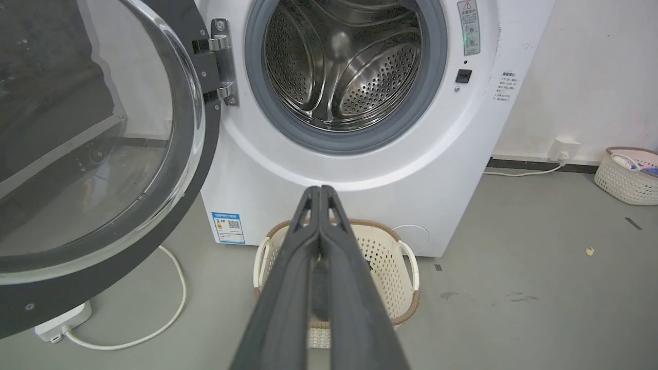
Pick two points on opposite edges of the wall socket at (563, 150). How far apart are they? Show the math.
Actual size ≈ 11.1 cm
Edge pixels: (558, 161), (570, 137)
Size in the image = √((570 − 558)² + (161 − 137)²) = 27 px
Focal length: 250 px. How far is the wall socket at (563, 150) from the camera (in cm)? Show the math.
Distance = focal length × actual size ÷ size in the image = 250 × 11.1 ÷ 27 = 102.8 cm
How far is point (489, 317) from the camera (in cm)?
57.7
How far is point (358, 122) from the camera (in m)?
0.51
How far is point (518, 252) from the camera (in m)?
0.74
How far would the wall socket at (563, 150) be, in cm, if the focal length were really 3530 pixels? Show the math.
Distance = focal length × actual size ÷ size in the image = 3530 × 11.1 ÷ 27 = 1451.2 cm
